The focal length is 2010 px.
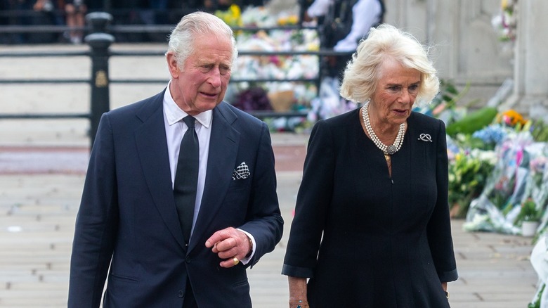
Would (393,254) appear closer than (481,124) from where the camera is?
Yes

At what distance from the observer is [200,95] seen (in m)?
6.17

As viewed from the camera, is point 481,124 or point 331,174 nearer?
point 331,174

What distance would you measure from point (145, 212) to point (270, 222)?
1.60 feet

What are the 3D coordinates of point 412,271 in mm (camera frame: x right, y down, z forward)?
(470, 396, 6809)

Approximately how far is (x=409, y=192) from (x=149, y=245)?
1.02 m

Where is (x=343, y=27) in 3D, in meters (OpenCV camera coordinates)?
(0.85, -1.55, 24.55)

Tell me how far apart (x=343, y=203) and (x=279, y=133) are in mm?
17701

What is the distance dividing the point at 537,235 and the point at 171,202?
7574 mm

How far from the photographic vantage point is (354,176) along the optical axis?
687 centimetres

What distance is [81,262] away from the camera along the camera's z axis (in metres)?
6.38

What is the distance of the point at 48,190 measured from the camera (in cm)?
1753

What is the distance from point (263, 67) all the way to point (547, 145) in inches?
433

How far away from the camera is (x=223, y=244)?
6.04 m

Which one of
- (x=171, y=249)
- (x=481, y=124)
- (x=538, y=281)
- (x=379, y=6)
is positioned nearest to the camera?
(x=171, y=249)

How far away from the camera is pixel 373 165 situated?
689 cm

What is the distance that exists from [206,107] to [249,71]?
19580mm

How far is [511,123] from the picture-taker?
1723 centimetres

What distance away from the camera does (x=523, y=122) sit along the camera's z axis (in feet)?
57.1

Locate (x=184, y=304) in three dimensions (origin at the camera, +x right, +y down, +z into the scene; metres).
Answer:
(-0.28, 0.47, 6.29)

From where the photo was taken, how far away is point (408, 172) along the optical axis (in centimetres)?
689

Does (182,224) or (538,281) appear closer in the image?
(182,224)

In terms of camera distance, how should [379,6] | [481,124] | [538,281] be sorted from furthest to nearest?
1. [379,6]
2. [481,124]
3. [538,281]
